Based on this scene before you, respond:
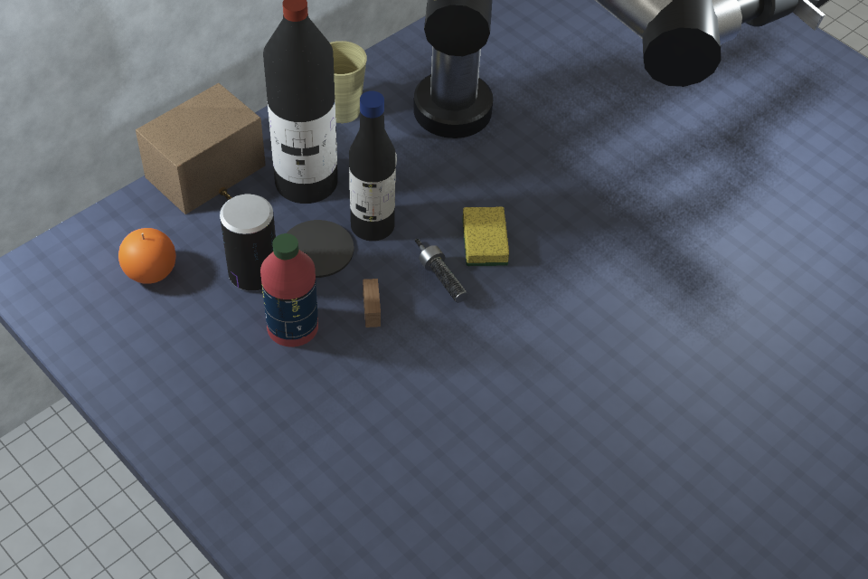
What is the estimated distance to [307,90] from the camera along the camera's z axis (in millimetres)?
1588

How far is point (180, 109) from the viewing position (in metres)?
1.723

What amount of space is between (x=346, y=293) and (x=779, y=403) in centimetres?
56.5

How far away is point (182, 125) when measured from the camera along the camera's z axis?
5.589 ft

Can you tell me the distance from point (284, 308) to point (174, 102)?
2.783 ft

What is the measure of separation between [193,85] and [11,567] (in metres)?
0.941

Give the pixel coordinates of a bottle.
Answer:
(372, 173)

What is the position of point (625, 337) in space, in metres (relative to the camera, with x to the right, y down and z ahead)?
(0.245, 0.062, 1.625)

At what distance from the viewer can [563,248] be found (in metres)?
1.716

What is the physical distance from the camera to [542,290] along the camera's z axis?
5.474 ft

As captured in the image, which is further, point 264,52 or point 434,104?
point 434,104

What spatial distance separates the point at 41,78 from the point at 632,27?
3.303ft

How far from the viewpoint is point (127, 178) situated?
2.290 m

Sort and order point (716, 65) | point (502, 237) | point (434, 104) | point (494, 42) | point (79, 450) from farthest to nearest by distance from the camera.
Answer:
point (79, 450) → point (494, 42) → point (434, 104) → point (502, 237) → point (716, 65)

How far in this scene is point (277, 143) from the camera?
1678 millimetres

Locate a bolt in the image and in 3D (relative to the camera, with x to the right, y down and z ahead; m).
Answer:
[442, 272], at (0.011, -0.022, 1.651)

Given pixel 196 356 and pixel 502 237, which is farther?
pixel 502 237

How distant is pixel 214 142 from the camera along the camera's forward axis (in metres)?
1.686

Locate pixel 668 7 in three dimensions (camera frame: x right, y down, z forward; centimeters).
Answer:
(26.6, -31.9, 143.8)
